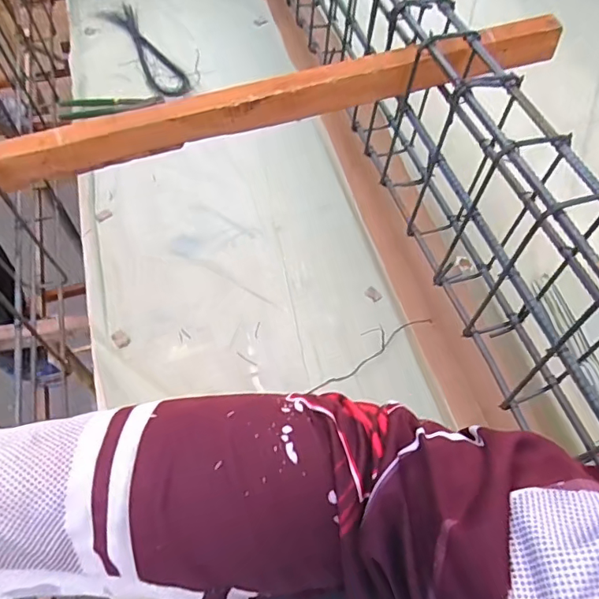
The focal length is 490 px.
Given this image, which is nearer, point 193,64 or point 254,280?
point 254,280

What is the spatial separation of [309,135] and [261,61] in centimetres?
31.5

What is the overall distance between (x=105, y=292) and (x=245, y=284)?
242 mm

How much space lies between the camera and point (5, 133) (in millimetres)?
1068

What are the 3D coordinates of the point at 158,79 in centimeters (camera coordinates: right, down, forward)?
(-33.9, -52.7, 120.1)

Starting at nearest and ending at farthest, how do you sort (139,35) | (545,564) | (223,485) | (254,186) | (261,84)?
(545,564) < (223,485) < (261,84) < (254,186) < (139,35)

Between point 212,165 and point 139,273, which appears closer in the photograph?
point 139,273

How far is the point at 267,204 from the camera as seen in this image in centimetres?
97.7

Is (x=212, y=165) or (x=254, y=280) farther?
(x=212, y=165)

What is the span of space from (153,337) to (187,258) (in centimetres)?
16.7

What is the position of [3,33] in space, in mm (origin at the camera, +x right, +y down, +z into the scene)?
(-728, -655, 1249)

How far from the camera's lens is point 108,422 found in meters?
0.237

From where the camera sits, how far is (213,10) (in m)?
1.431

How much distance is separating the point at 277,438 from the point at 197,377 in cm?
57.3

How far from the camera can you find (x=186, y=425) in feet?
0.751

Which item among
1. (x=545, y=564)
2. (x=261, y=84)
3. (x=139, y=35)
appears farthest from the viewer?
(x=139, y=35)

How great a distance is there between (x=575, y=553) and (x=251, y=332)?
0.680 meters

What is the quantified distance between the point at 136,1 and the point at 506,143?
4.269 ft

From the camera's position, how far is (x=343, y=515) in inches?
8.60

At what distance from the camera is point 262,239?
3.050 ft

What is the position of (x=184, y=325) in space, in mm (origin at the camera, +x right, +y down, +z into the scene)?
(-192, 43, 837)

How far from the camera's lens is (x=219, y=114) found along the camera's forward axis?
74.1 centimetres

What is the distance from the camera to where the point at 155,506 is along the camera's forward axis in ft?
0.702
